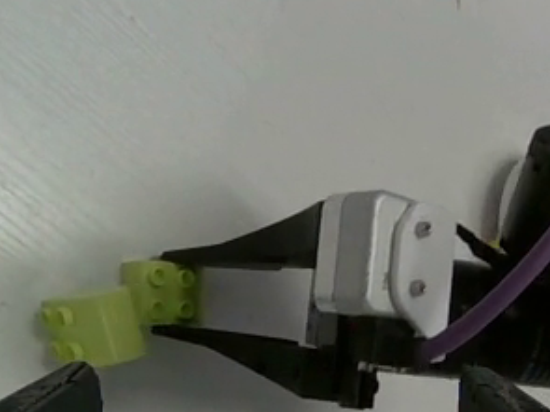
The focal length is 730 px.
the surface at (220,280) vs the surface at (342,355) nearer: the surface at (342,355)
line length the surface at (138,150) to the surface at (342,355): 16cm
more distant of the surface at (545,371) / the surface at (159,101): the surface at (159,101)
